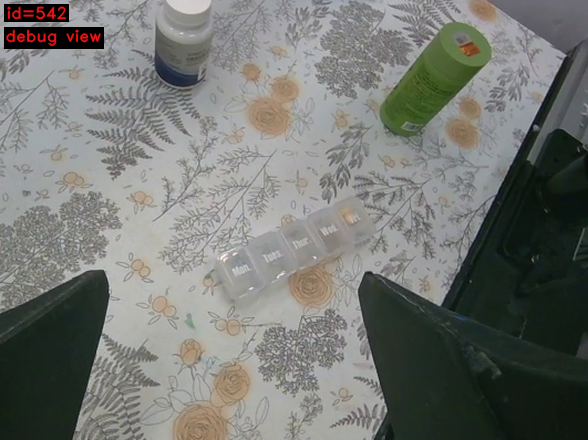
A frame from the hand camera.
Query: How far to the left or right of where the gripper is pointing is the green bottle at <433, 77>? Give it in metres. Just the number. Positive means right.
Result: +0.172
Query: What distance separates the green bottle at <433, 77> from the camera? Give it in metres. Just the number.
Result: 0.381
